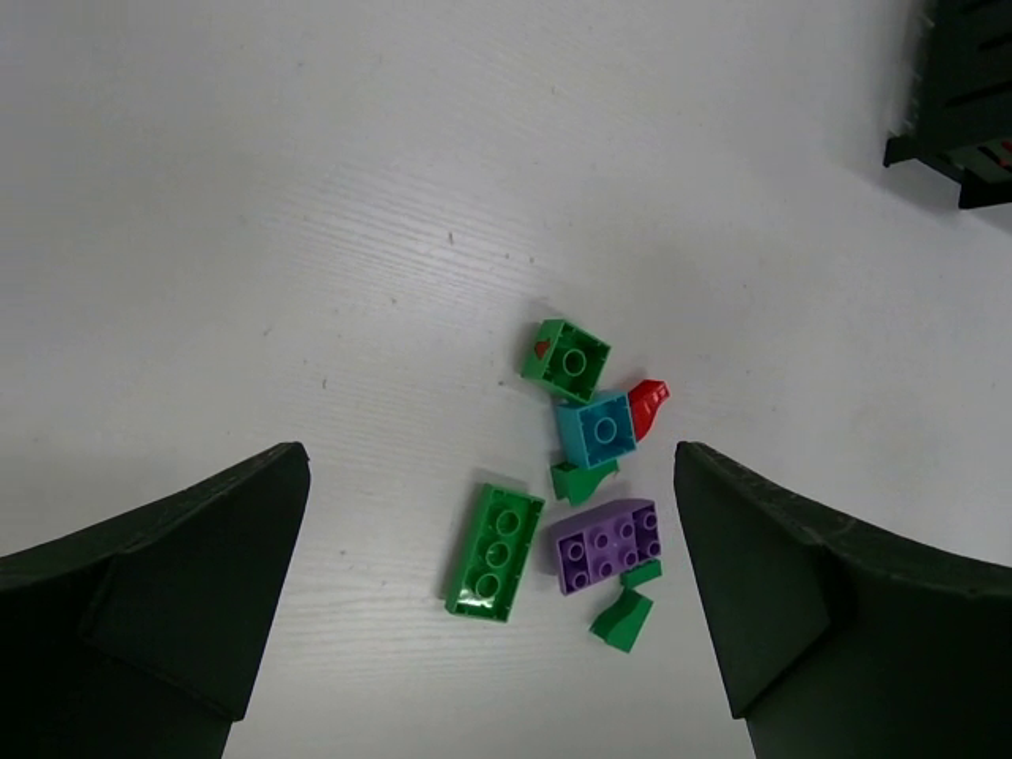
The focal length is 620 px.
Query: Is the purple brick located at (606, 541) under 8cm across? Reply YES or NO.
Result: YES
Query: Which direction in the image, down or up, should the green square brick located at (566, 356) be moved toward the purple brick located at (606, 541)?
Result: down
